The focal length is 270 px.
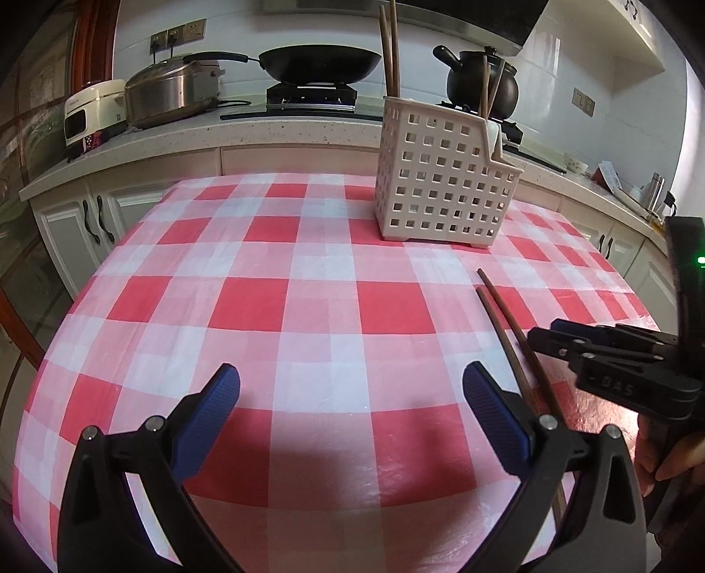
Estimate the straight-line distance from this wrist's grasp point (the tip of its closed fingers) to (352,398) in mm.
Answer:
36

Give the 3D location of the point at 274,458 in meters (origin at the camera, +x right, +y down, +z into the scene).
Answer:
(-0.041, 0.089, 0.119)

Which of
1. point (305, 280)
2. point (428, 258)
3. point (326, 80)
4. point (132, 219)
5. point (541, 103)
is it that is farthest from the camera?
point (541, 103)

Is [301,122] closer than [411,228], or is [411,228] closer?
[411,228]

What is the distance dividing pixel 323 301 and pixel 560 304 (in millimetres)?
256

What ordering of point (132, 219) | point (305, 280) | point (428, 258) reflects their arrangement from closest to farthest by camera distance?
1. point (305, 280)
2. point (428, 258)
3. point (132, 219)

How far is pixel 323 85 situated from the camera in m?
0.511

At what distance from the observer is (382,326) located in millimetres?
197

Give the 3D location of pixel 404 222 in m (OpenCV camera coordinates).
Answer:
(0.054, -0.069, 0.271)

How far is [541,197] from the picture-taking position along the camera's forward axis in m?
0.470

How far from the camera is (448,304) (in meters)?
0.221

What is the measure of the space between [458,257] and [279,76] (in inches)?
23.11

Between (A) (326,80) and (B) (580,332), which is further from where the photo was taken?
(A) (326,80)

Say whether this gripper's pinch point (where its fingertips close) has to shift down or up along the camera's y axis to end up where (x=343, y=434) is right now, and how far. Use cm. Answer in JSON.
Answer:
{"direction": "down", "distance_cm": 4.5}

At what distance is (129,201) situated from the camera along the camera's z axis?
427 mm

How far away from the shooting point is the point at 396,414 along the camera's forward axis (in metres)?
0.146

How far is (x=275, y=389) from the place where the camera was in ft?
0.495

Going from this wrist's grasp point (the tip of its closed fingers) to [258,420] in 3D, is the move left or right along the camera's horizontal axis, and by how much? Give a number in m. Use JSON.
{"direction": "left", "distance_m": 0.052}

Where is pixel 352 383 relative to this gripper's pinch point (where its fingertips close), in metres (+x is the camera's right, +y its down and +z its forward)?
(0.001, 0.022, 0.029)

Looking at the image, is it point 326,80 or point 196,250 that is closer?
point 196,250

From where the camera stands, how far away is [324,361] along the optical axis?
0.170 m

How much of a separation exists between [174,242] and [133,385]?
17.7cm

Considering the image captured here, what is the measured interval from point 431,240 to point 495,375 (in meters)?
0.174

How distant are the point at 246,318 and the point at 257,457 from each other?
10.2 centimetres

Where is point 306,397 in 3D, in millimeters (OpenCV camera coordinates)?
(-27, 63, 150)

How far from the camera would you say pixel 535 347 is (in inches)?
6.64

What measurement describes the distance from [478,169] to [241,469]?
12.01 inches
